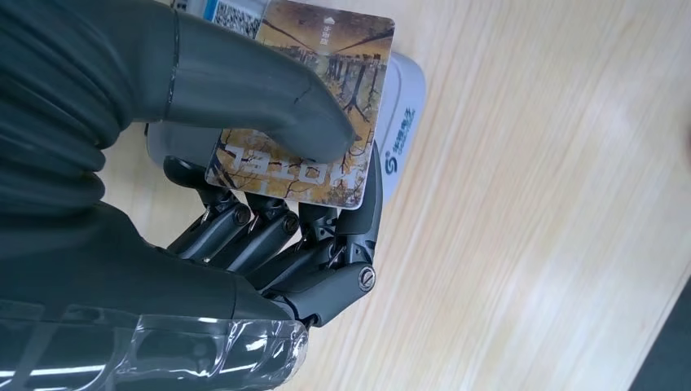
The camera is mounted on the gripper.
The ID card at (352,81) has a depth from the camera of 127 mm.
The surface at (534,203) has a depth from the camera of 265 mm.
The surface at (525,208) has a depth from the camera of 263 mm.
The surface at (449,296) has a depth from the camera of 262 mm.
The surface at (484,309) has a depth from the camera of 278 mm.
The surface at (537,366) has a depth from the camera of 325 mm.
